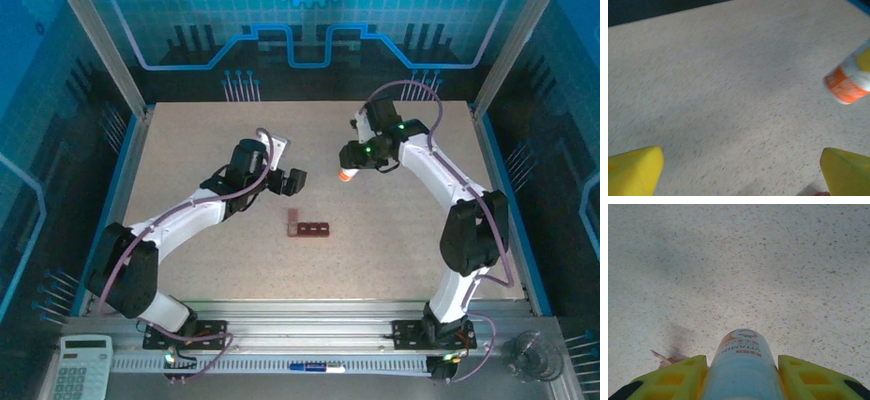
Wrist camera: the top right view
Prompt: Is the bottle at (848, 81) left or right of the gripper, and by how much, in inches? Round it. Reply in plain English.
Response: The lateral shift required before the jaws line up with the bottle at (848, 81) is 4 in to the right.

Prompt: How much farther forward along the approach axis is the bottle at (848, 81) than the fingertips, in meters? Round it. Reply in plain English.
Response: In the pointing direction, the distance still to close between the jaws and the bottle at (848, 81) is 0.09 m.

